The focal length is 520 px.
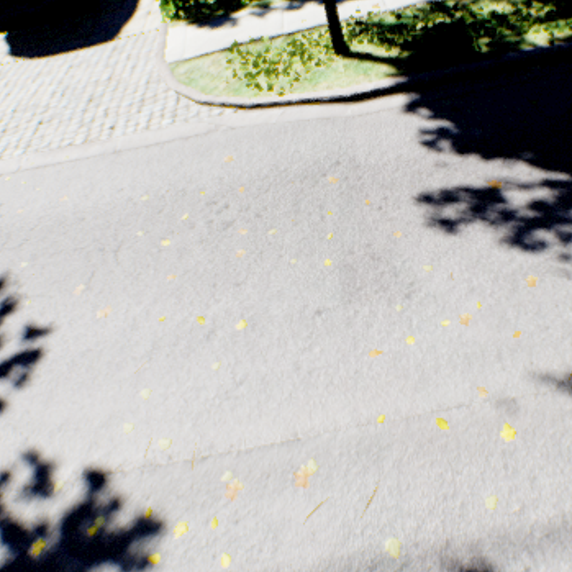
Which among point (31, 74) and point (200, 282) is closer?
point (200, 282)

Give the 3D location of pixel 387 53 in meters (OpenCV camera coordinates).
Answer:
(1.42, -3.27, 6.98)

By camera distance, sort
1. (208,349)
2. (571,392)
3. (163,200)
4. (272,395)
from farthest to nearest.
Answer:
(163,200) → (208,349) → (272,395) → (571,392)

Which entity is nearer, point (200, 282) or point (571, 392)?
point (571, 392)

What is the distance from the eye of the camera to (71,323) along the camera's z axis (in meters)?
5.53

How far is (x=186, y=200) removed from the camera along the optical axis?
20.5 feet

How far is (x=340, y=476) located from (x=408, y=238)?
2.29 meters

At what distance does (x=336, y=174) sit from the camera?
583cm

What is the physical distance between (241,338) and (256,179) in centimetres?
215

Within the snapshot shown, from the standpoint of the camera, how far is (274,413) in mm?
4280

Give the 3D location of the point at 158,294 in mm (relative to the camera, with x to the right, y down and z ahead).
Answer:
(-1210, 55, 5442)

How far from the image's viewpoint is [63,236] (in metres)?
6.43

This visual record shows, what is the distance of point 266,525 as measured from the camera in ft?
12.5

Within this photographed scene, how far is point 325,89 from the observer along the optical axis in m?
6.81

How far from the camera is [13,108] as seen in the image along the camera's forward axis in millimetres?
8746

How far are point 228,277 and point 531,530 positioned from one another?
3368mm

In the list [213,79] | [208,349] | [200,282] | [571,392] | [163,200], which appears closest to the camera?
[571,392]

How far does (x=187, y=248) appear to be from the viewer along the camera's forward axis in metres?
5.74

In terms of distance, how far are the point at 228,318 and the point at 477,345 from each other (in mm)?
2247

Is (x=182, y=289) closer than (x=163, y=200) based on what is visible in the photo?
Yes

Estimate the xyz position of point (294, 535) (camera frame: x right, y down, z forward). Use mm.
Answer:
(84, 1654, 3701)

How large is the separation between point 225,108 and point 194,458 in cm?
481

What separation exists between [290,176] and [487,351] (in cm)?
309
